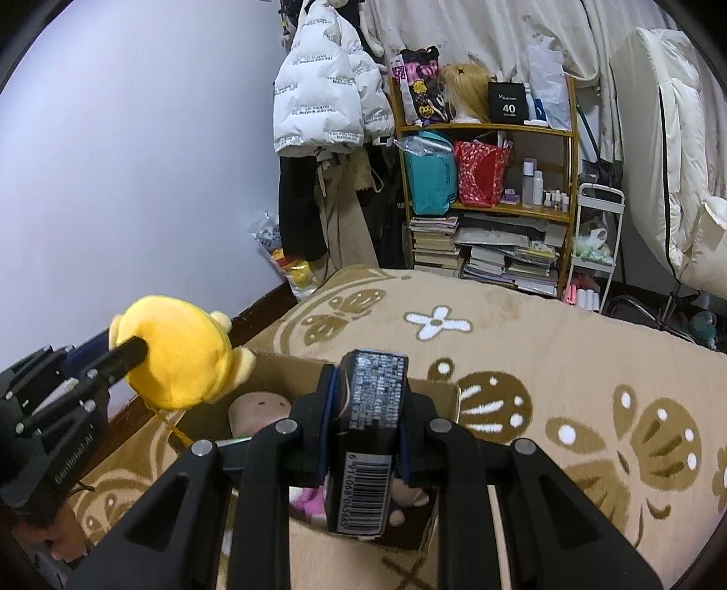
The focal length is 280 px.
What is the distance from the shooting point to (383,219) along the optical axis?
1.209 m

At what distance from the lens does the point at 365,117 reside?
81.3 centimetres

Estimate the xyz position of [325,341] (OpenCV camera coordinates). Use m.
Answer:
(-0.062, 0.066, 0.457)

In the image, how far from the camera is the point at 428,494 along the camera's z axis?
0.180 m

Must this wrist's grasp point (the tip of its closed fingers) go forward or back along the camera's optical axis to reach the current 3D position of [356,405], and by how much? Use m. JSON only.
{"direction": "back", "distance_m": 0.047}

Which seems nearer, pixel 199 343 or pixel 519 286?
pixel 199 343

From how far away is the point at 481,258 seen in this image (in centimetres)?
107.4

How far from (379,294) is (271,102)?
115.2cm

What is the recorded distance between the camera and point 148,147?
2.288 feet

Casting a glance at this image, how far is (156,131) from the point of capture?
0.696 m

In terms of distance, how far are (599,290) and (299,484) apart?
1349mm

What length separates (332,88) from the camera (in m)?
0.692

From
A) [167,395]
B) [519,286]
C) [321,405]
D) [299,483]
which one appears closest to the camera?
[299,483]

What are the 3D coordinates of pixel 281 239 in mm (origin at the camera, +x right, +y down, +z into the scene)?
(-343, -260, 1133)

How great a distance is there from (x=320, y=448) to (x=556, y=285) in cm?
121.0

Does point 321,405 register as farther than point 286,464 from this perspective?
Yes

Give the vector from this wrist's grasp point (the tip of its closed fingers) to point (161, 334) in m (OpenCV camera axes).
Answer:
(-0.132, -0.015, 0.018)

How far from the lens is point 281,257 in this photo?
116.7cm

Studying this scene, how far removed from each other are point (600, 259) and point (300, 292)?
128.6cm

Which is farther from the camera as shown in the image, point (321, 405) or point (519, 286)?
point (519, 286)

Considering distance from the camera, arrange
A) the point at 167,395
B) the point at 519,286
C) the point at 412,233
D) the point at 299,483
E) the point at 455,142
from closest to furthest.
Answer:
the point at 299,483, the point at 167,395, the point at 455,142, the point at 519,286, the point at 412,233

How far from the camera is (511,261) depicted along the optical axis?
1.044 meters

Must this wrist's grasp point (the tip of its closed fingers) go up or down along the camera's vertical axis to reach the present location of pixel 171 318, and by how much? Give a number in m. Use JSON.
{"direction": "up", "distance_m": 0.025}

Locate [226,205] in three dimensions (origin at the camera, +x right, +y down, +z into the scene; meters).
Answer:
(-0.580, -0.411, 1.050)

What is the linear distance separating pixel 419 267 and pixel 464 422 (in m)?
0.976

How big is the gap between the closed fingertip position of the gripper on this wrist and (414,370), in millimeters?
259

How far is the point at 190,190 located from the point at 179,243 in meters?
0.216
